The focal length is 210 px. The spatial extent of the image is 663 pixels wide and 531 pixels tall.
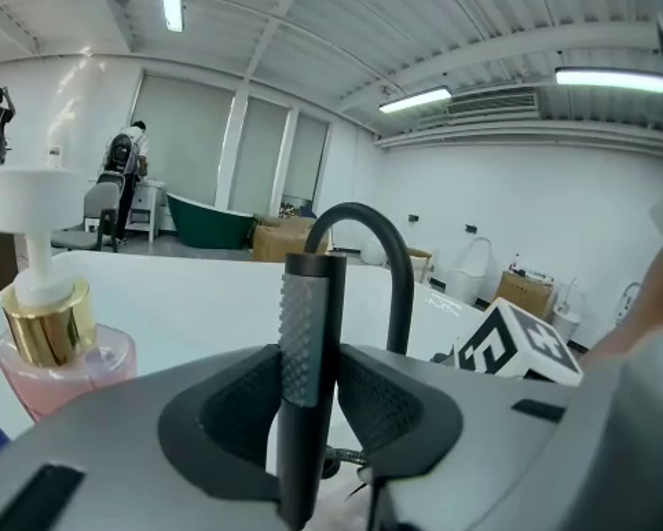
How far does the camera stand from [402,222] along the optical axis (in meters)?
4.039

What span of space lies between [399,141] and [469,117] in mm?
1426

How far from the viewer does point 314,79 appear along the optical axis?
8.165 ft

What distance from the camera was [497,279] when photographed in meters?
2.671

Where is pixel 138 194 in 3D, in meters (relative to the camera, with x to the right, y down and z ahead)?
(-2.376, -0.831, 1.847)

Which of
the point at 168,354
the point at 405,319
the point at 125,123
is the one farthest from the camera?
the point at 125,123

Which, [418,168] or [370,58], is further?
[418,168]

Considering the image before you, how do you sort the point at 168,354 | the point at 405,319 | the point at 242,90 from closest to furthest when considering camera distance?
the point at 405,319
the point at 168,354
the point at 242,90

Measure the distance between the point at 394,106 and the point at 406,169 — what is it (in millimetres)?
1577

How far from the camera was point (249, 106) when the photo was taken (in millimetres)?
2683

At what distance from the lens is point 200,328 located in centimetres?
56.2

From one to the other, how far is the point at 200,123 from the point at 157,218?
161.3cm

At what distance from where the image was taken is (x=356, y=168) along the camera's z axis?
13.228 feet

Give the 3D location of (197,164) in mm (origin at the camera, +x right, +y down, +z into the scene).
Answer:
(-2047, -1538, 2579)

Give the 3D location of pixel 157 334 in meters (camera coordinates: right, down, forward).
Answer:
(-0.506, 0.222, 0.488)

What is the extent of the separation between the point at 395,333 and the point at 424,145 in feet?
14.370

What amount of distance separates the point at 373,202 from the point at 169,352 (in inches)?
180.31

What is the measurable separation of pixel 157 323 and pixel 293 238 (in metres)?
1.826

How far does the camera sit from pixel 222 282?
0.651m

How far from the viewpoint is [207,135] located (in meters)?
2.499

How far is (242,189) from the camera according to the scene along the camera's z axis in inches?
122.75

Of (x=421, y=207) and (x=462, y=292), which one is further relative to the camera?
(x=421, y=207)

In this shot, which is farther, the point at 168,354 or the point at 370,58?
the point at 370,58
